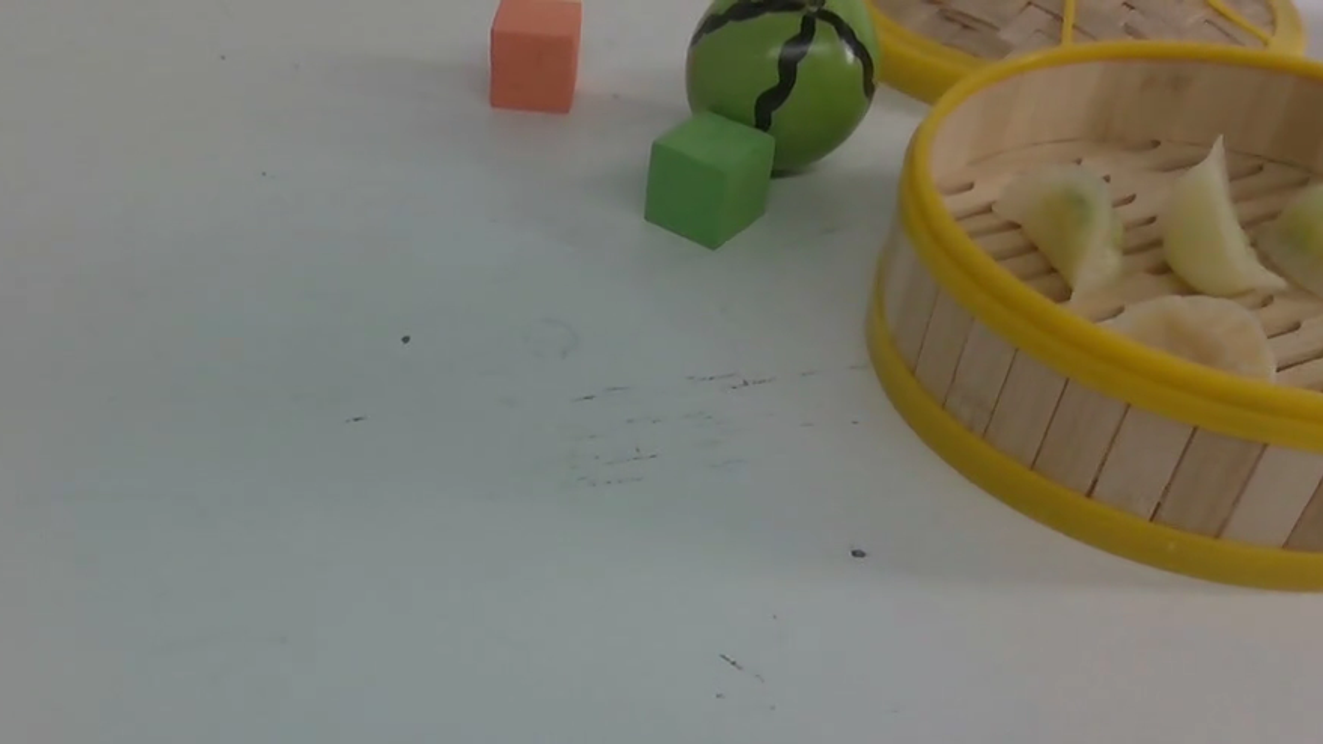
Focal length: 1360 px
Prompt: Compute the depth of the pale green dumpling at (1052, 201) in camera coordinates.
Response: 45.8 cm

Prompt: How long is the pale green dumpling at (1052, 201) in actual size?
Response: 4.8 cm

